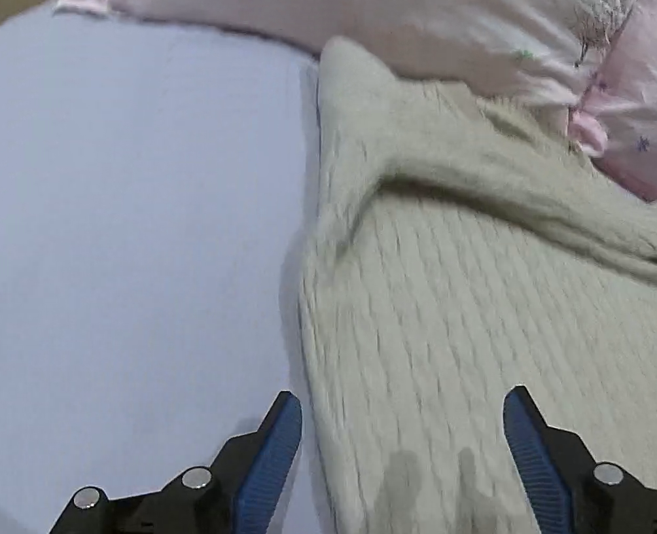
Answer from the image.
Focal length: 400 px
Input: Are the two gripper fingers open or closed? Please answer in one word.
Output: Open
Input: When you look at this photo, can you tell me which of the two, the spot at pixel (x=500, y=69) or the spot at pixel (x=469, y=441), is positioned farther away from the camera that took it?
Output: The spot at pixel (x=500, y=69) is farther.
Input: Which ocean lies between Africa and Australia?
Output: The Indian Ocean
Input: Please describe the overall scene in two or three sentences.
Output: A cream, cable-textured knitted item lies on a pale lilac sheet, with a raised fold across its upper part. Pale pink fabric with small printed designs lies along the top of the view. Two black gripper fingers with dark blue pads extend into the view from the bottom.
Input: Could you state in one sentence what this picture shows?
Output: The picture shows an open robotic gripper above a cream knitted item spread on a pale lilac sheet, with pink printed fabric behind it.
